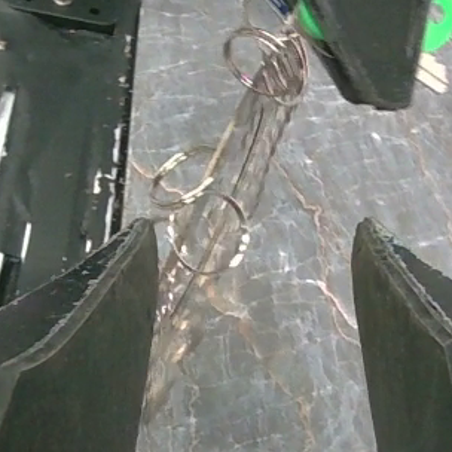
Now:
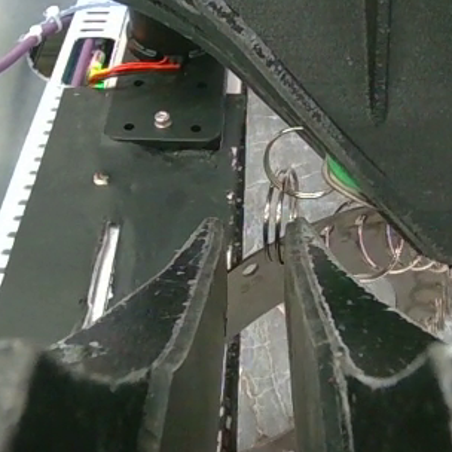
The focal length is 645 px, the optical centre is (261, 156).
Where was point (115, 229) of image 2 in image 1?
[10, 94]
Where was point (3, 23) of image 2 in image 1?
out of view
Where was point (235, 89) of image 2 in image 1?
out of view
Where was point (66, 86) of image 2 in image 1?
out of view
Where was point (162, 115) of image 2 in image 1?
out of view
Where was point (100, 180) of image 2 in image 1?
out of view
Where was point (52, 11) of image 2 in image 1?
out of view
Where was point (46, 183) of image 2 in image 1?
out of view
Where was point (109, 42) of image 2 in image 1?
out of view
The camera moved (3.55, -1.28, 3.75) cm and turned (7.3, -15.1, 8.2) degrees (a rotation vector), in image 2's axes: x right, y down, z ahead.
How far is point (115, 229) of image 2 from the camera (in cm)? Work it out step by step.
In image 1: (10, 94)
Lens distortion: small
Corrected for the turn = (10, 94) rotated by (-7.3, 15.1, -8.2) degrees = (191, 200)
Parallax in x = 191 - 115 = 76 px
Pixels from centre = 191 - 261 = -70 px
Depth = (focal length * move right - pixels from centre * move ahead) / parallax = (645 * 3.55 - (-70) * 3.75) / 76 = (2289.75 - (-262.5)) / 76 = 2552.25 / 76 = 33.6 cm
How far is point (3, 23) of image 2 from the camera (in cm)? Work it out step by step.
In image 1: out of view, so can't triangulate
Estimated depth ≈ 46.8 cm
